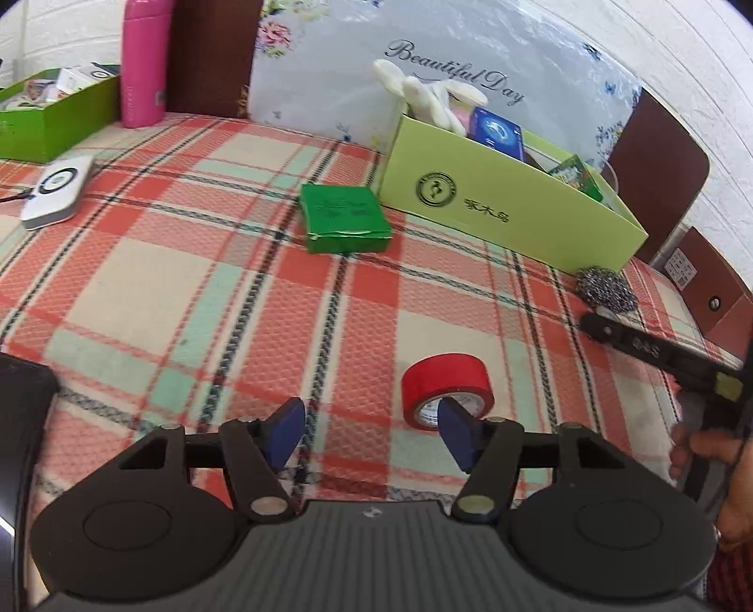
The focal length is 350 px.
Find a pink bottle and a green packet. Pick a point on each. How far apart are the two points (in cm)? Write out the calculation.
Pink bottle: pixel (143, 61), depth ≈ 26.5 cm
Green packet: pixel (344, 219), depth ≈ 24.7 cm
Offset in the image plane ≈ 34.8 cm
Depth offset = 26.5 − 24.7 = 1.8 cm
Total distance = √(offset in the image plane² + depth offset²) = √(34.8² + 1.8²) = 34.8 cm
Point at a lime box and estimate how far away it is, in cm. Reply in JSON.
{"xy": [494, 198], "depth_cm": 28.2}
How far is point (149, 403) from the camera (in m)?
0.144
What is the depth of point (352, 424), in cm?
17.2
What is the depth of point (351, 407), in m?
0.178
